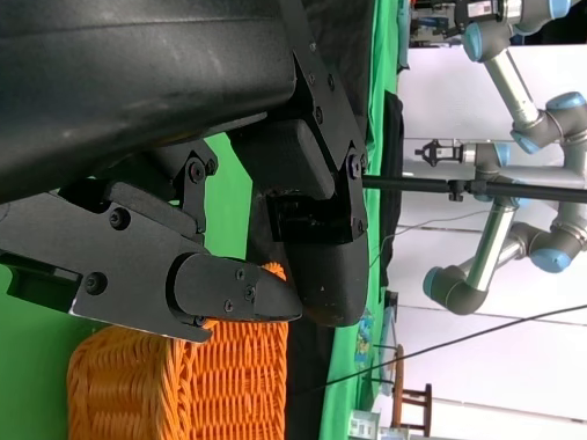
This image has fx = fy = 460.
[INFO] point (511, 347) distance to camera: 7ft.
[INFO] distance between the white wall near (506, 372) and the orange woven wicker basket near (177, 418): 7ft.
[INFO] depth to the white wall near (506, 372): 7ft.
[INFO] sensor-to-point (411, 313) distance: 7ft.
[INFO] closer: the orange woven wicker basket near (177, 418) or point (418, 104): The orange woven wicker basket near (177, 418).
